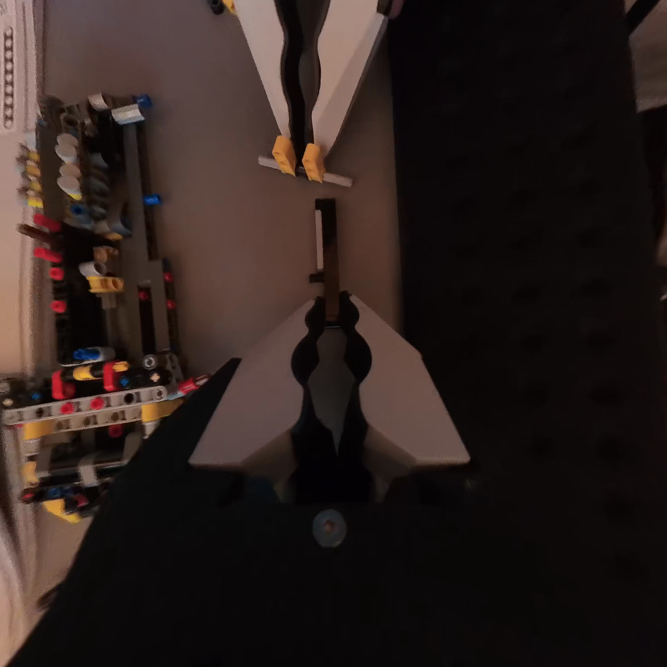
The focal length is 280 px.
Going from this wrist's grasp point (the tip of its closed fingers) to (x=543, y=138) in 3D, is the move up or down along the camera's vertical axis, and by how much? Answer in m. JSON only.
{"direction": "up", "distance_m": 0.070}

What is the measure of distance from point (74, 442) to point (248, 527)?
161mm

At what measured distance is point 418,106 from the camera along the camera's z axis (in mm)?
136

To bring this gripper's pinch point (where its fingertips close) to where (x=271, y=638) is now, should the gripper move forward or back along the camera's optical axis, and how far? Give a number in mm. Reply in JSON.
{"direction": "back", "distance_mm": 114}

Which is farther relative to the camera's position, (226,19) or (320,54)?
(226,19)

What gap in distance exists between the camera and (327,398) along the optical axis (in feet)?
0.49

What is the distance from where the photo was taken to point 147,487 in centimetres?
5.9

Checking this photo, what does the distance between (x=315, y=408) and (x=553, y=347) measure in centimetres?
11.2

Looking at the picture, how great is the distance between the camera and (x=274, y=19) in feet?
0.37

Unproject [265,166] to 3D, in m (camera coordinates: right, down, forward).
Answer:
(-0.040, -0.098, 0.163)

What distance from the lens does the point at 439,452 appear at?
0.218 ft

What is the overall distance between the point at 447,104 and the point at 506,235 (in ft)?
0.23

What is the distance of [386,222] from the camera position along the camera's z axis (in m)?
0.15

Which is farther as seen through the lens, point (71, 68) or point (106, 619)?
point (71, 68)

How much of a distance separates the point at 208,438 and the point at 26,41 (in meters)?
0.30

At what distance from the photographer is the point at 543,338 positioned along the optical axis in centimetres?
11.6

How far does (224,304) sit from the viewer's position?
16.1cm

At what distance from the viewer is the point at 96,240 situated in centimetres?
15.5

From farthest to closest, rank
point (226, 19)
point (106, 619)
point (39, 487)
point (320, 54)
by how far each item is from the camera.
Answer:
point (226, 19) > point (39, 487) > point (320, 54) > point (106, 619)

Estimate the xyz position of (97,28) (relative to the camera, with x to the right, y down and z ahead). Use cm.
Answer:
(-15.4, -19.9, 18.3)

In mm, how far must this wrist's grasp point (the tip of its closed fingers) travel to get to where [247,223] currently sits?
71

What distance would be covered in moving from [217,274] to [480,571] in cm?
16.5

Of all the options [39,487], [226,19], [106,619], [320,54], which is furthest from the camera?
[226,19]

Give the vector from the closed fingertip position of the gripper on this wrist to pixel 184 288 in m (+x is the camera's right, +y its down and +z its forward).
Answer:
(-0.087, -0.012, 0.011)

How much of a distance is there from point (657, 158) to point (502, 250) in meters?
0.17

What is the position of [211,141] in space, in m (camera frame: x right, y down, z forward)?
(-0.074, -0.116, 0.169)

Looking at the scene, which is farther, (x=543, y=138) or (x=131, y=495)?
(x=543, y=138)
